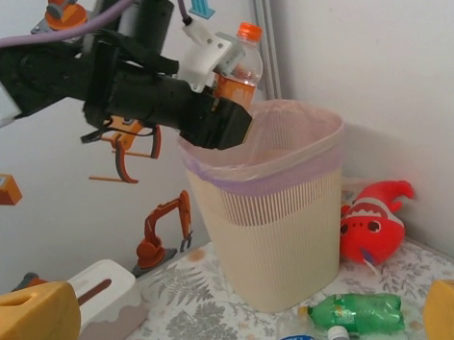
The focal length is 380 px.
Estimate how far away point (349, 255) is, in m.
0.704
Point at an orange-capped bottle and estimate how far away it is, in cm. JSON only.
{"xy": [236, 86], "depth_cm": 45.8}
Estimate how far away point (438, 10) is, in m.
0.604
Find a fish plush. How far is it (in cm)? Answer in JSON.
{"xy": [370, 230], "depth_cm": 68.9}
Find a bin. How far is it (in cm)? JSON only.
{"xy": [265, 191], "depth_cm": 52.6}
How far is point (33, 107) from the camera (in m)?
0.330
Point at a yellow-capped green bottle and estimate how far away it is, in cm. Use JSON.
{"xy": [365, 314], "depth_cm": 56.7}
